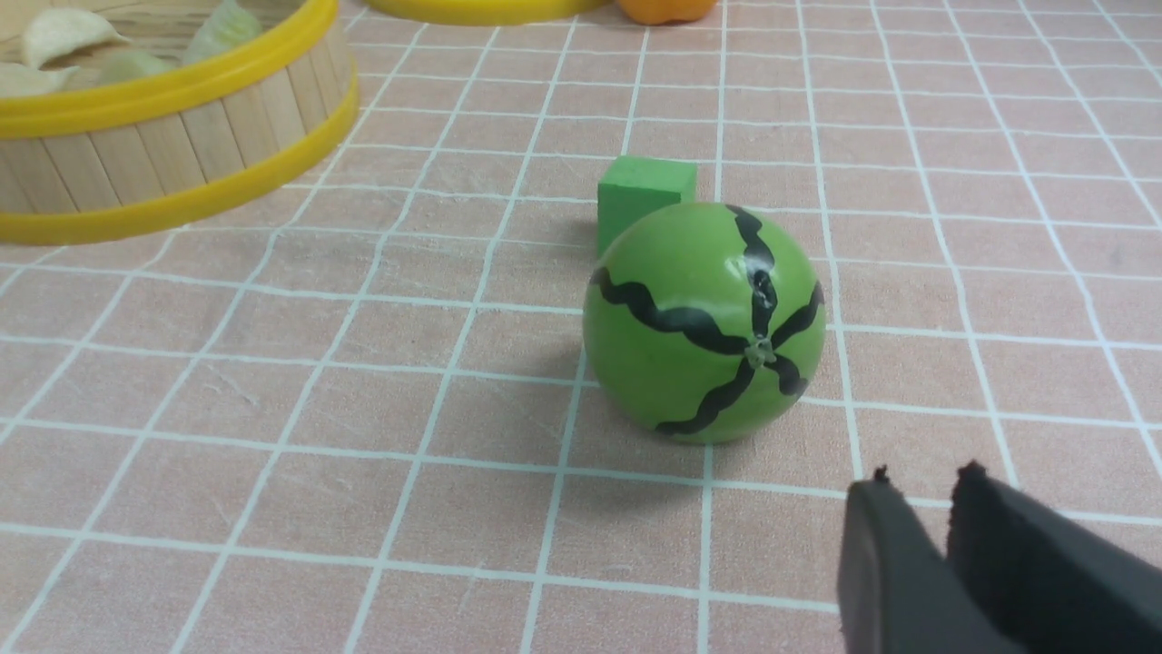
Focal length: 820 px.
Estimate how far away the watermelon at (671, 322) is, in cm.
25.8
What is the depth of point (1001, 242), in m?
0.36
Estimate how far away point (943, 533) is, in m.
0.26
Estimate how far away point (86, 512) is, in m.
0.27
